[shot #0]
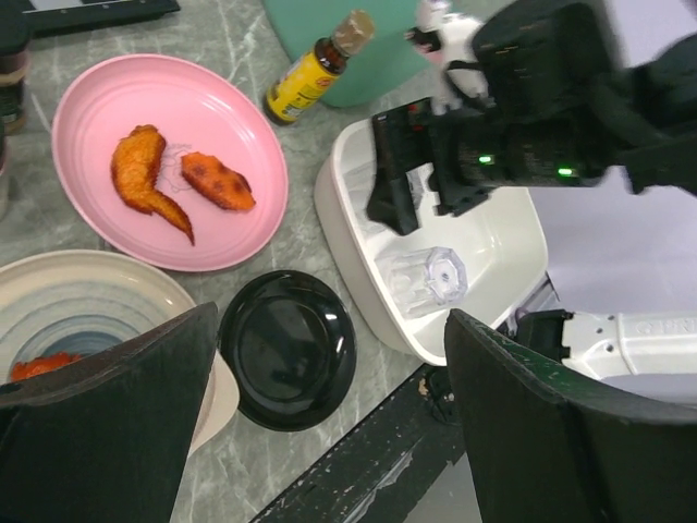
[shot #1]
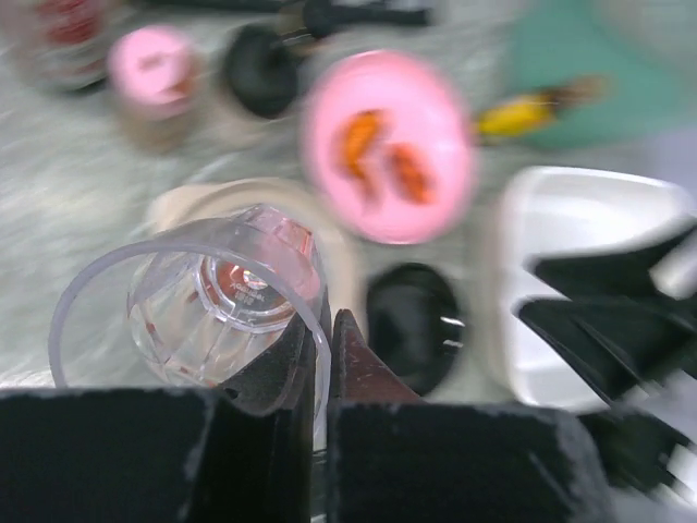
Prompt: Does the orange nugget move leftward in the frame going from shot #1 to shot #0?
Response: yes

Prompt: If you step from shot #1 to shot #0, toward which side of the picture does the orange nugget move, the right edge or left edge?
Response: left edge

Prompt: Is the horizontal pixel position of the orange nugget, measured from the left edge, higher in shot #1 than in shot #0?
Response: yes

